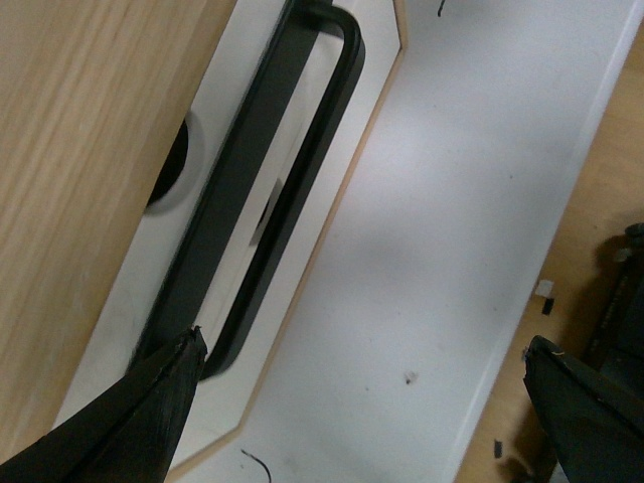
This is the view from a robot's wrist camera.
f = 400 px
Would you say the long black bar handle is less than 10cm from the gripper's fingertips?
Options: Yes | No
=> No
